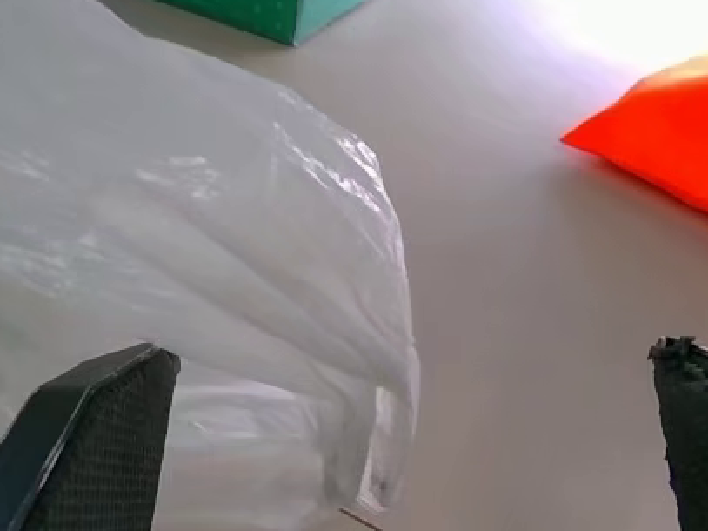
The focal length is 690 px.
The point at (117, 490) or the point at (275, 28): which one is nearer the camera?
the point at (117, 490)
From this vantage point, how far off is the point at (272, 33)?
368mm
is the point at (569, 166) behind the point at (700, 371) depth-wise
yep
